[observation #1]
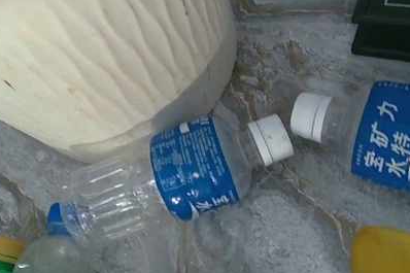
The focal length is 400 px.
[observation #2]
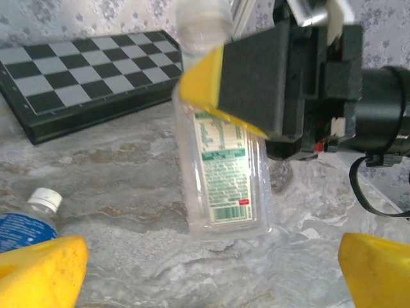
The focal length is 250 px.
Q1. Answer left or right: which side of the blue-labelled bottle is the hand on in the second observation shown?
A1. right

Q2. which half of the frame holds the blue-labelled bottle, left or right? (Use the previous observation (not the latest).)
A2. right

